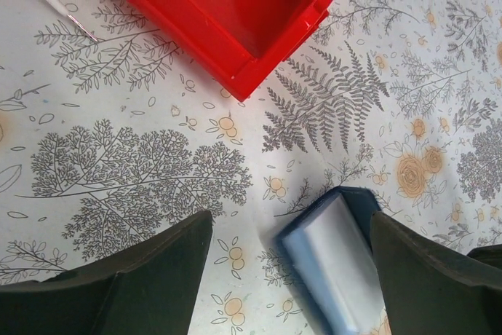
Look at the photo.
Prompt: How much left-right adjustment before the fingers are lined up with the red plastic bin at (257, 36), in centimeters? Roughly is fine.
Response: 3 centimeters to the left

Prompt: 10 centimeters forward along the gripper axis — would that still leave it short of the red plastic bin? True or false?
Response: true

